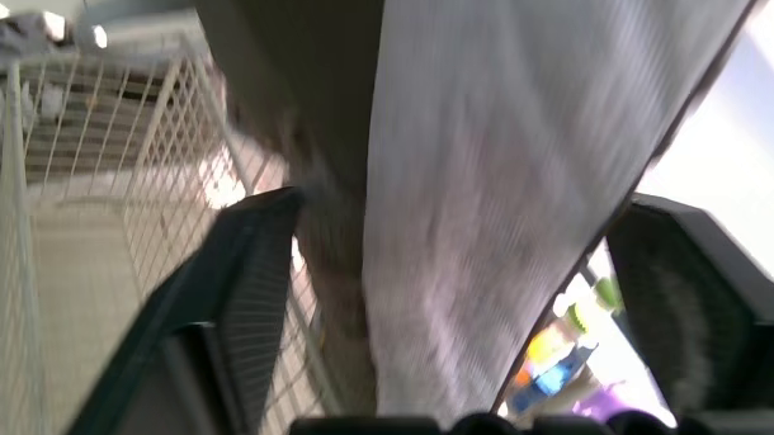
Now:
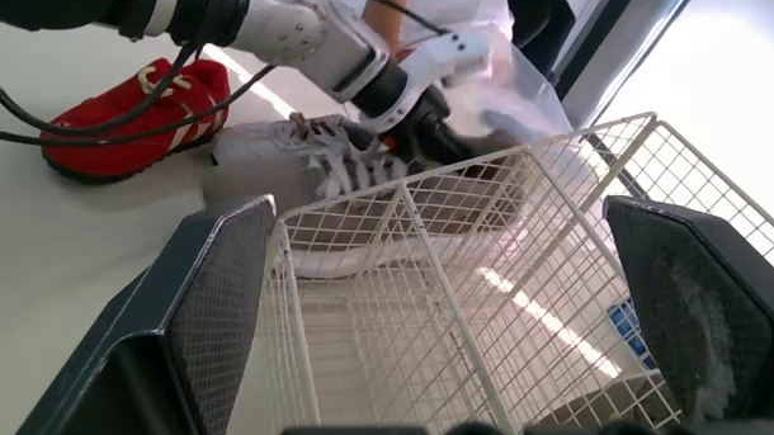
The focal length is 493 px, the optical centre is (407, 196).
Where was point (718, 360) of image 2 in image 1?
on the gripper
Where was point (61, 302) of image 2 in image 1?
out of view
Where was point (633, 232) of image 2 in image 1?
on the gripper
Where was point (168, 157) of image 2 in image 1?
out of view
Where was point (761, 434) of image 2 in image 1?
on the gripper
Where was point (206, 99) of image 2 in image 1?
out of view
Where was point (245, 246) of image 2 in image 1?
on the gripper
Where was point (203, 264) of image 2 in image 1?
on the gripper
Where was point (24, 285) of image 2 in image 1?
out of view
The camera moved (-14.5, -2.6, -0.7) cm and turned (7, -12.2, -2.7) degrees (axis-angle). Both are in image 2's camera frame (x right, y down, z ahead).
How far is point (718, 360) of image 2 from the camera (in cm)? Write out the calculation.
Same point in image 1: it moves with the camera, so can't triangulate
Depth ≈ 6.7 cm
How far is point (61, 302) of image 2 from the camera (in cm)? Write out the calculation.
Same point in image 1: out of view, so can't triangulate
Depth ≈ 29.4 cm
